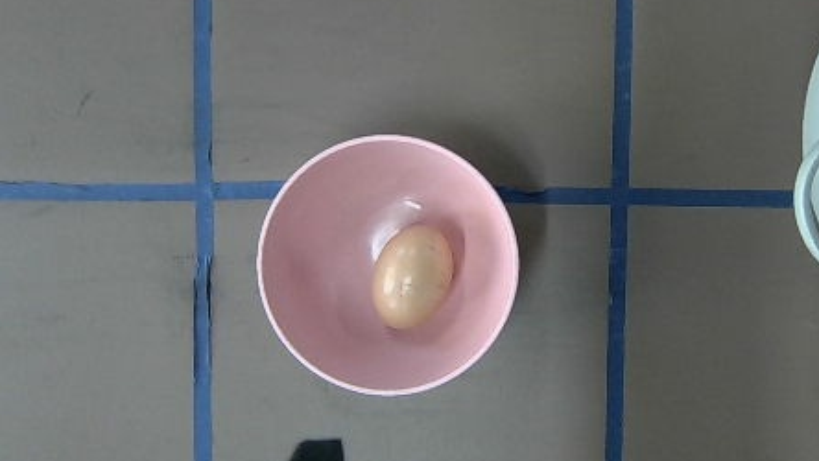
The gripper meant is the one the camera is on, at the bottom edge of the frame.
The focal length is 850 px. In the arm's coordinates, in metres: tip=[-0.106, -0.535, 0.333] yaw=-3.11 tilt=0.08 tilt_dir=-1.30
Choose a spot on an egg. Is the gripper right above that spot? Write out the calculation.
Egg: at (415, 264)
Spot straight below the gripper: (568, 236)
Error right in the picture ≈ -0.081 m
Error up in the picture ≈ -0.009 m
Picture right, in the arm's axes = (cos(yaw), sin(yaw)) = (cos(-3.11), sin(-3.11)) = (-1.000, -0.032)
Picture up, in the arm's axes = (-sin(yaw), cos(yaw)) = (0.032, -1.000)
Move = error right · picture right + error up · picture up = -0.081 · (-1.000, -0.032) + (-0.009) · (0.032, -1.000) = (0.081, 0.012) m
New position = tip + move = (-0.106, -0.535) + (0.081, 0.012) = (-0.025, -0.523) m
Distance to move = √(0.081² + 0.012²) = 0.082 m
Lined up (within 0.02 m)? 0.082 ≥ 0.02, so no
